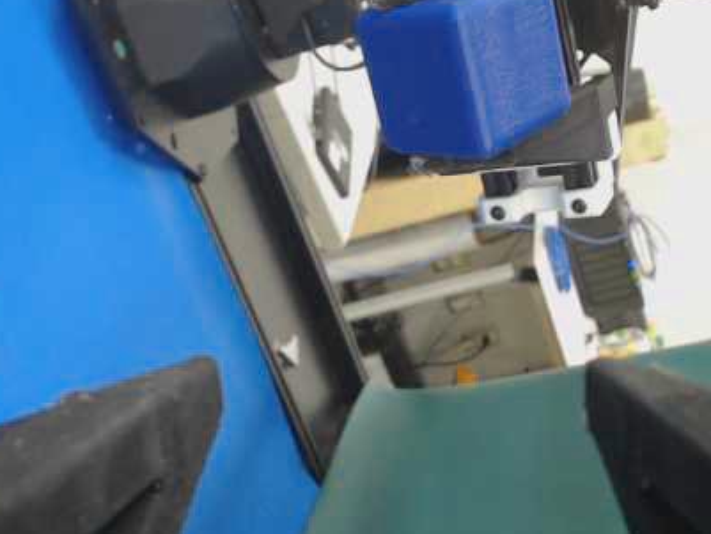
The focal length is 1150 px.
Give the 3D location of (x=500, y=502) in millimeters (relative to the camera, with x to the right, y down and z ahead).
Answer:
(106, 173, 832)

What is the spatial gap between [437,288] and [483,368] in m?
0.817

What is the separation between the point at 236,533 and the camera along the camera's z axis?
2.497 ft

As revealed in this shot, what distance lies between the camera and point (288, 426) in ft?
2.873

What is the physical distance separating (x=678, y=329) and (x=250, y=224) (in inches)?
101.72

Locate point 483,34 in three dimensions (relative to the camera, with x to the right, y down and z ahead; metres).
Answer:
(0.034, -0.061, 0.305)

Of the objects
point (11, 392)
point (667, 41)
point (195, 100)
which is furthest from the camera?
point (667, 41)

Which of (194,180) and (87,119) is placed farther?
(194,180)

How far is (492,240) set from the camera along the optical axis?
286.2 cm

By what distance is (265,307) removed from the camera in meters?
0.889

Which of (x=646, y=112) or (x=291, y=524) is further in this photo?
(x=646, y=112)

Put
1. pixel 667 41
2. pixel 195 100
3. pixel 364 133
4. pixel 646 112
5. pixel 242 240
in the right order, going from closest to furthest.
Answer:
1. pixel 195 100
2. pixel 242 240
3. pixel 364 133
4. pixel 646 112
5. pixel 667 41

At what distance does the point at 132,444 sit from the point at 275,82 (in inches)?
26.59

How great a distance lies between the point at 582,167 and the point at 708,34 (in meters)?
2.845

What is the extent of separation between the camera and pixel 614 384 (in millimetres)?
144

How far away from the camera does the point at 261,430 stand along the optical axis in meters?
0.828

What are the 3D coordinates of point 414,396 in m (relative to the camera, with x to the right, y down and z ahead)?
(0.052, 0.115, 1.022)

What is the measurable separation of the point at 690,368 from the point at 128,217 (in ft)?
1.519

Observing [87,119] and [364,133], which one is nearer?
[87,119]

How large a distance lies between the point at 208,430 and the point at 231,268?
0.686 meters

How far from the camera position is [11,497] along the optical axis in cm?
9.5

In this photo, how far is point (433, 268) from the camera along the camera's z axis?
298.4 centimetres

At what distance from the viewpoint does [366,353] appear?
3.050 meters
